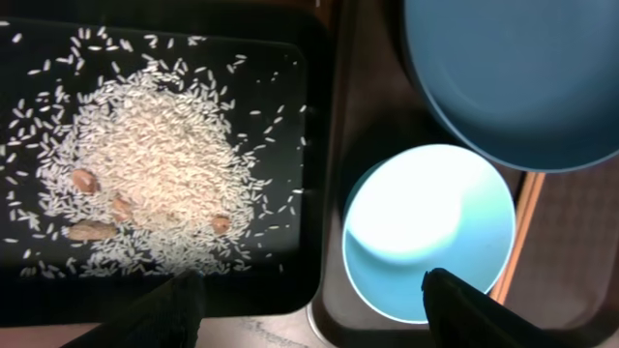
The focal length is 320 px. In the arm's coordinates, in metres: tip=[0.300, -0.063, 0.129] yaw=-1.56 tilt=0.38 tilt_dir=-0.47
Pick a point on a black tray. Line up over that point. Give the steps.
Black tray: pixel (311, 193)
Spot straight below the gripper: (277, 198)
Offset right in the image ≈ 0.024 m
Offset up in the image ≈ 0.005 m
Image right, in the arm's axes = (cos(yaw), sin(yaw)) = (cos(-1.56), sin(-1.56)) = (0.011, -1.000)
Image up, in the arm's axes = (-sin(yaw), cos(yaw)) = (1.000, 0.011)
Move = offset right * image right + offset up * image up = 0.024 * (0.011, -1.000) + 0.005 * (1.000, 0.011) = (0.005, -0.024) m
New position = tip + move = (0.300, -0.063) + (0.005, -0.024) = (0.305, -0.087) m
Distance to move = sqrt(0.005^2 + (-0.024)^2) = 0.025 m
Lined up to begin with (within 0.02 m)? 0.025 >= 0.02, so no
